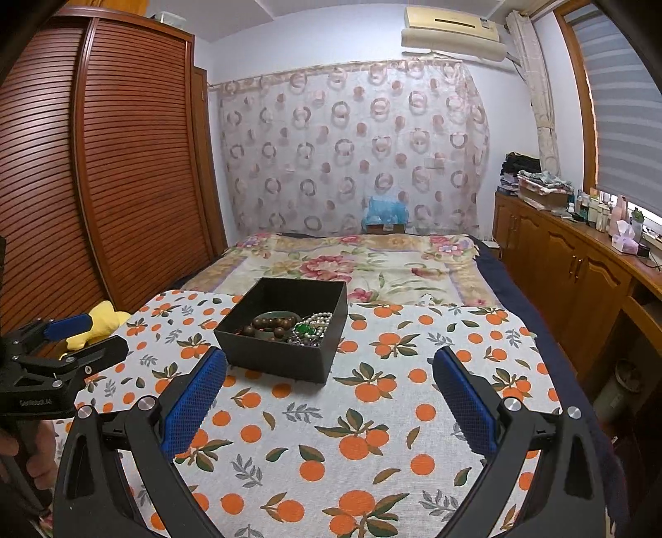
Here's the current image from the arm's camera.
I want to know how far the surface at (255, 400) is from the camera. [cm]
24.3 centimeters
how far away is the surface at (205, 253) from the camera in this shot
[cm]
133.2 centimeters
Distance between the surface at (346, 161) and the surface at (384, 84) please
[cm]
75.2 centimeters
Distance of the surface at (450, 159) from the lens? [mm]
1717 millimeters
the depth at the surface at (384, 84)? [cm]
155.9 centimeters
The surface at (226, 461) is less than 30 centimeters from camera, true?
yes
